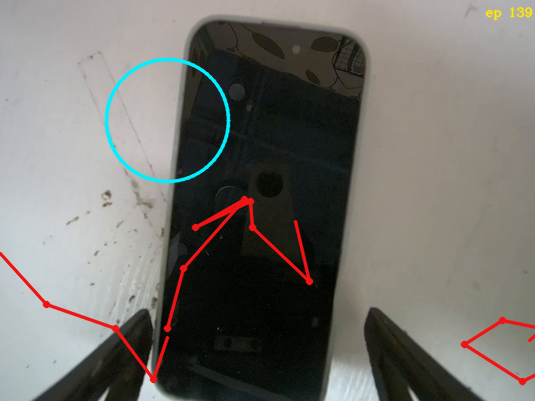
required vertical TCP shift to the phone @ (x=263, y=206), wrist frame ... up: 4 cm
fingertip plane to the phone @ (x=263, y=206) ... 2 cm
